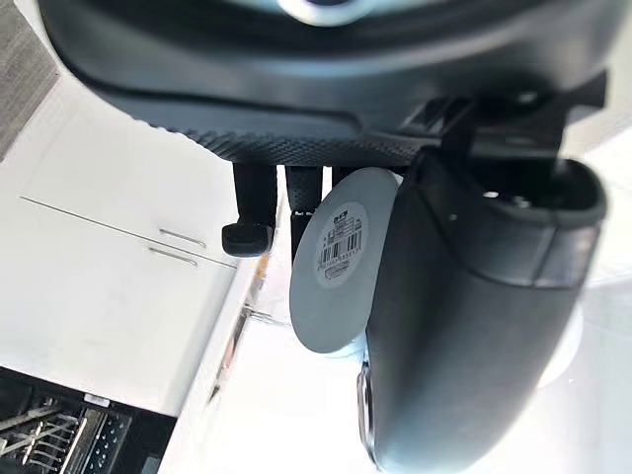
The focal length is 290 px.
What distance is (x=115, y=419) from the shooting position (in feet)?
2.493

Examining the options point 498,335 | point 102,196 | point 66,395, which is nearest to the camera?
point 498,335

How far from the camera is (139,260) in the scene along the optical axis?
0.837 meters

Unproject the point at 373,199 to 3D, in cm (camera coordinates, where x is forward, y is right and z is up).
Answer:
(8.8, 1.3, 1.5)

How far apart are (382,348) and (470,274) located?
1.16 inches

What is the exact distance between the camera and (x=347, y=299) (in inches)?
3.36

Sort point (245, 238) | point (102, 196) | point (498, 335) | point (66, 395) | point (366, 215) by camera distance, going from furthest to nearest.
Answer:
point (102, 196) > point (66, 395) > point (245, 238) > point (366, 215) > point (498, 335)

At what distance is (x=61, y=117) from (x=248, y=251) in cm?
112.6

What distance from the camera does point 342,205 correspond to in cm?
10.1

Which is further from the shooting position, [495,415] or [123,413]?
[123,413]

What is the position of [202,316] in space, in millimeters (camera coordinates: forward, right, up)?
(843, -369, -187)

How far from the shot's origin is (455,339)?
0.160ft

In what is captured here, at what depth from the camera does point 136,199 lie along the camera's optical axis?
0.864 m

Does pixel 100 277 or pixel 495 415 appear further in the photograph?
pixel 100 277

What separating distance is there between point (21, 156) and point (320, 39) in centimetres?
120.7

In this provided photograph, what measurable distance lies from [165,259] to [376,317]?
0.924 meters

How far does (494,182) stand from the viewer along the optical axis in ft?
0.161

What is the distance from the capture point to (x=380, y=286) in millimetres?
70

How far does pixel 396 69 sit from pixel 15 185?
119.1cm

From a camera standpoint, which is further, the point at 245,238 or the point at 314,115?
the point at 245,238

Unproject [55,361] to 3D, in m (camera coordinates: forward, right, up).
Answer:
(0.756, -0.719, -0.288)

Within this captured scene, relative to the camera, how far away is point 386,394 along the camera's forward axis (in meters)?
0.063

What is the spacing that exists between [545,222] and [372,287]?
0.144 feet
